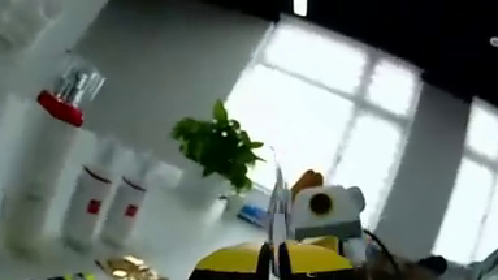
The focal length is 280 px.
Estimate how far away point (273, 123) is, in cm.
264.6
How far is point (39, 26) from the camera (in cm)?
13.7
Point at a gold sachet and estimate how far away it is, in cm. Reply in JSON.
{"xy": [130, 271], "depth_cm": 22.8}
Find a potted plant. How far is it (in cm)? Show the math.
Pixel: (217, 145)
Opposite edges: (198, 120), (235, 193)
Apparent size = √((235 - 198)² + (193 - 120)²) = 82 px
Physical size ≈ 32.4 cm
Distance = focal length · physical size / apparent size = 280 · 32.4 / 82 = 110.6 cm
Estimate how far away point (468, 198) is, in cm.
213.8
